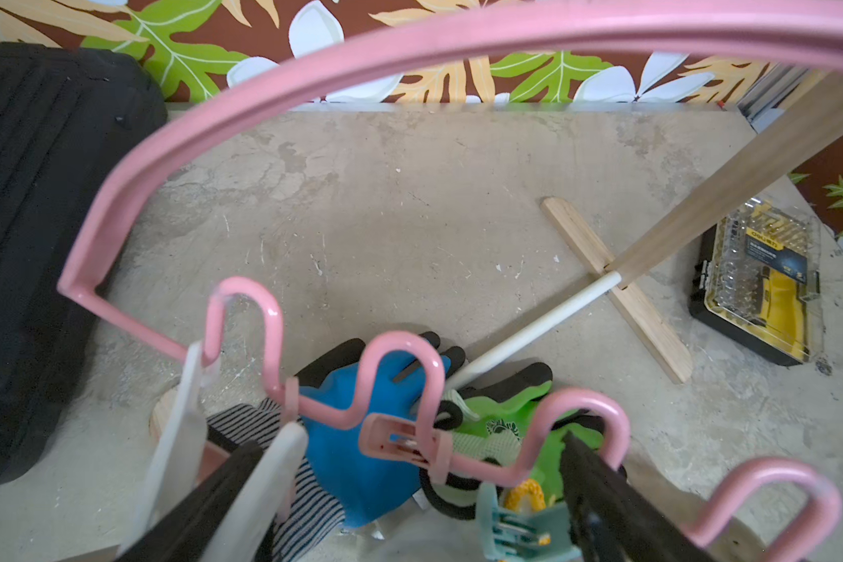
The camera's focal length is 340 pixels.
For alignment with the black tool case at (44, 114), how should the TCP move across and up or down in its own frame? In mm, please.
left by 327, then up by 66

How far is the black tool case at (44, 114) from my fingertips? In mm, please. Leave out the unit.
422

